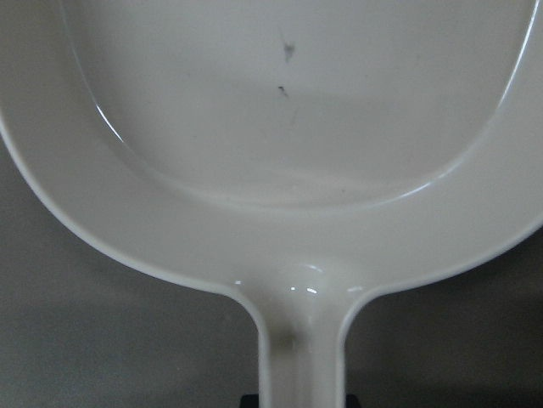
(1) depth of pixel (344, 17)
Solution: 169 mm
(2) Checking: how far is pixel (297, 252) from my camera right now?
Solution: 159 mm
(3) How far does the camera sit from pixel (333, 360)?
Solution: 143 mm
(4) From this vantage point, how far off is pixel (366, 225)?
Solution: 168 mm
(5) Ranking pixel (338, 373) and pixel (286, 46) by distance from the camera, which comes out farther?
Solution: Pixel (286, 46)
